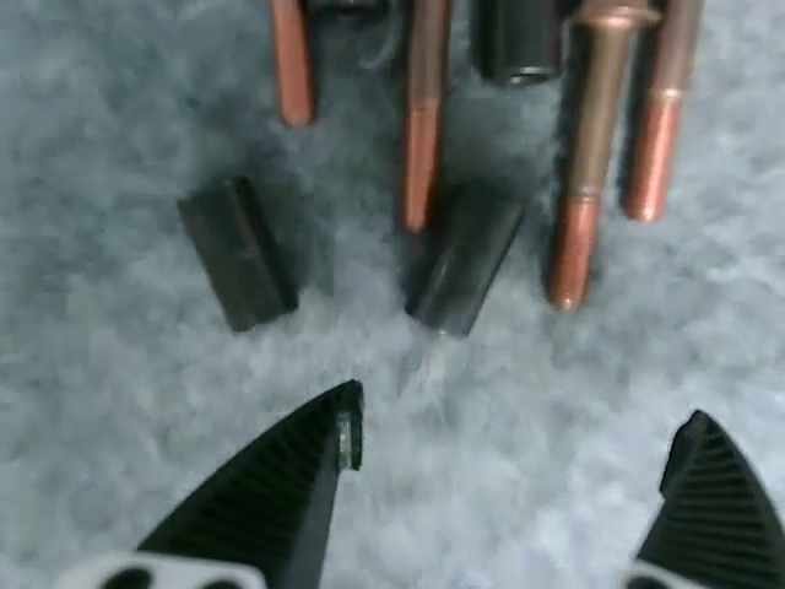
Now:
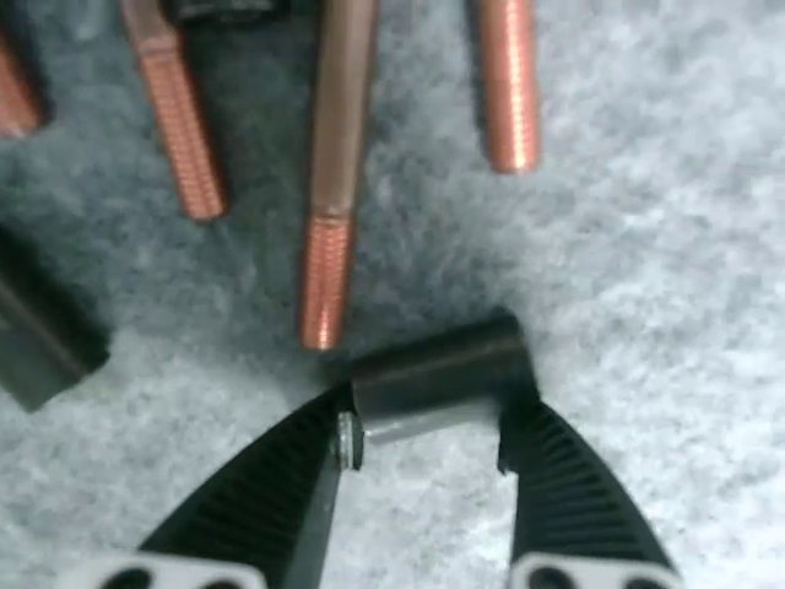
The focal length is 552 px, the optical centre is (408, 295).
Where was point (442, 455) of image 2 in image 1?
[531, 443]
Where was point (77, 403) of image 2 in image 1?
[247, 341]
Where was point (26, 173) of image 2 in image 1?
[282, 151]
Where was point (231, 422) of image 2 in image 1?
[368, 381]
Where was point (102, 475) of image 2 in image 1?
[242, 411]
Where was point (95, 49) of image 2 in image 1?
[365, 78]
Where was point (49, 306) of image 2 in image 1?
[268, 253]
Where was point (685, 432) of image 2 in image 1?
hidden
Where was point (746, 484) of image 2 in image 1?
hidden
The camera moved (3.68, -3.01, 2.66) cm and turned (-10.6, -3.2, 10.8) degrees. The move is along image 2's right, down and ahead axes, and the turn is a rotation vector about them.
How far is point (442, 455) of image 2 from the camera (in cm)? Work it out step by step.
Same point in image 1: (531, 443)
Lens distortion: small
With the camera's turn undone = (531, 443) rotated by (10.6, 3.2, -10.8) degrees = (576, 312)
Shift in y = 312 - 455 = -143 px
Pixels from centre = 312 - 295 = 17 px
Depth = (focal length * move down - pixels from centre * move ahead) / shift = (552 * (-3.01) - 17 * 2.66) / (-143) = (-1661.52 - 45.22) / (-143) = -1706.74 / (-143) = 11.9 cm
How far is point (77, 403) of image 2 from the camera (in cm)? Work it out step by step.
Same point in image 1: (247, 341)
Lens distortion: small
With the camera's turn undone = (247, 341) rotated by (10.6, 3.2, -10.8) degrees = (282, 265)
Shift in x = 282 - 77 = 205 px
Pixels from centre = 282 - 408 = -126 px
Depth = (focal length * move right - pixels from centre * move ahead) / shift = (552 * 3.68 - (-126) * 2.66) / 205 = (2031.36 - (-335.16)) / 205 = 2366.52 / 205 = 11.5 cm
